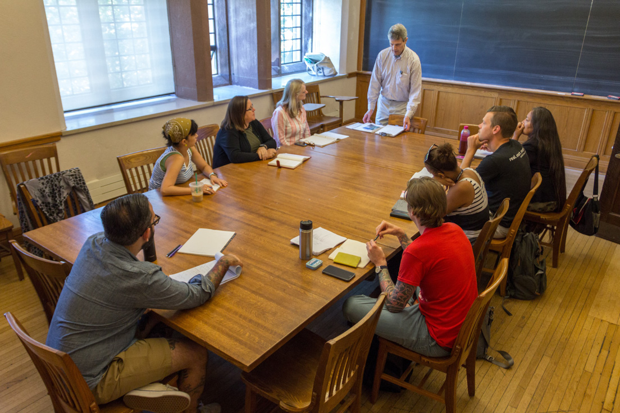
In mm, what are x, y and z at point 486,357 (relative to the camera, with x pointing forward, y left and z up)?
(2787, -1076, -919)

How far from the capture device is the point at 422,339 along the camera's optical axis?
2.16 metres

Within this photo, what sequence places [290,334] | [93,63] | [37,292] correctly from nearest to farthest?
[290,334] → [37,292] → [93,63]

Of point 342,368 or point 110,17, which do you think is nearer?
point 342,368

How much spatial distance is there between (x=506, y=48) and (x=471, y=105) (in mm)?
858

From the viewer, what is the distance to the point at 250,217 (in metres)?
2.77

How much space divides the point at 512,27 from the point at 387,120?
2.25 meters

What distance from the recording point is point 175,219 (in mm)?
2723

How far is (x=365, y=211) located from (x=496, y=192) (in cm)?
98

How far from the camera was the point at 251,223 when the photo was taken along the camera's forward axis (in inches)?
106

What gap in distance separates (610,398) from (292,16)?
632 cm

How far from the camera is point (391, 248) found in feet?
7.98

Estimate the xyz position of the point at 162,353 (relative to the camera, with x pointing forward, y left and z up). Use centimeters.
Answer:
(192, 62, -62)

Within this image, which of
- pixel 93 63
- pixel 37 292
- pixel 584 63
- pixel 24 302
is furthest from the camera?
pixel 584 63

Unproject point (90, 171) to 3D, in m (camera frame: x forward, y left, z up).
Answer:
(4.35, 2.09, 0.33)

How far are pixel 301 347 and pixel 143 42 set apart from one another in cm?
423

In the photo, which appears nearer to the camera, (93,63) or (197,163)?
(197,163)

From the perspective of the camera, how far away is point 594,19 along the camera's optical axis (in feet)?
18.0

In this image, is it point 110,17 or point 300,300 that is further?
point 110,17

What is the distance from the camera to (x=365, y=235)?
101 inches

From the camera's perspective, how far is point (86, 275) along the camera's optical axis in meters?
1.78

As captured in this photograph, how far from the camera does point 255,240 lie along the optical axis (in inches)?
98.1

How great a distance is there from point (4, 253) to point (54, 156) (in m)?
0.86
